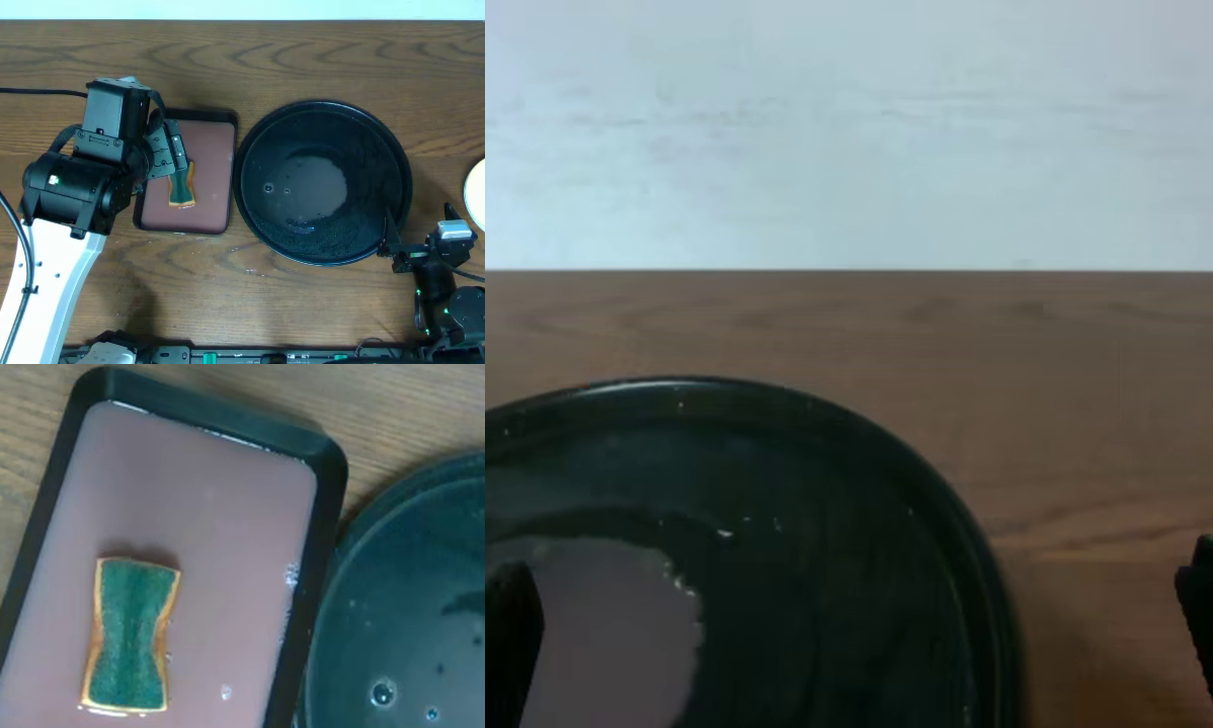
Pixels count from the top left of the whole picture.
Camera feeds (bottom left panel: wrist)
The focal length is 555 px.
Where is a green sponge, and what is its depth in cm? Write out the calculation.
Location: (129, 636)
Edges: (123, 711), (138, 562)
Span in the image = √((138 - 123)² + (711 - 562)²) = 150 px
True span ≈ 9.4 cm
Distance from the camera = focal length × true span / span in the image = 555 × 9.4 / 150 = 34.8 cm
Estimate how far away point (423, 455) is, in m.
0.413
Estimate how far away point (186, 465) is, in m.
0.383
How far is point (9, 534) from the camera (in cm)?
36.5
